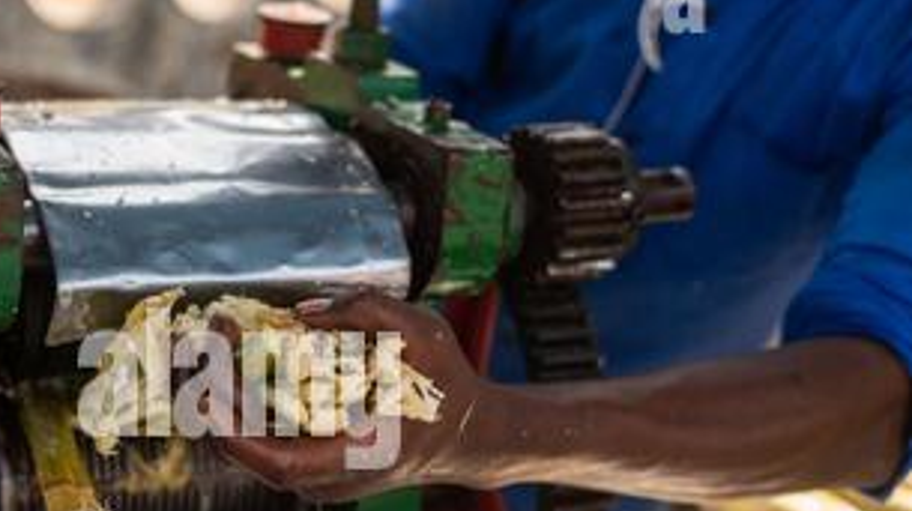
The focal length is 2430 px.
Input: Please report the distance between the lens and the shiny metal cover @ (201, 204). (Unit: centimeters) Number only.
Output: 125
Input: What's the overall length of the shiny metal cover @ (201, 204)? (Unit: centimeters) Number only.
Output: 19
